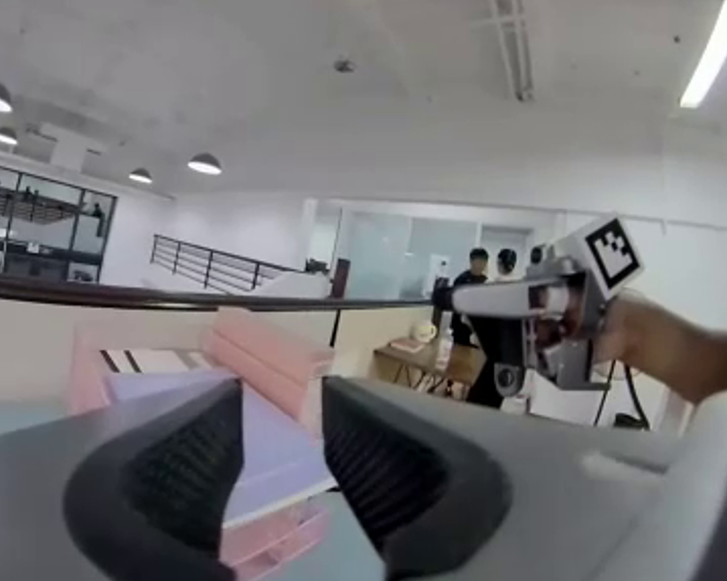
does pixel [179, 302] exceed 4 ft in distance from the camera
(A) Yes
(B) No
B

Depth difference? pixel [11, 191] vs. pixel [391, 371].
(A) 4.0 ft
(B) 2.3 ft
A

So which is further, pixel [203, 71] or the organizer at [260, 351]?
(A) pixel [203, 71]
(B) the organizer at [260, 351]
A

Figure out the depth difference between pixel [381, 150] and the closer pixel [497, 110]
(A) 1.0 ft
(B) 1.8 ft
B

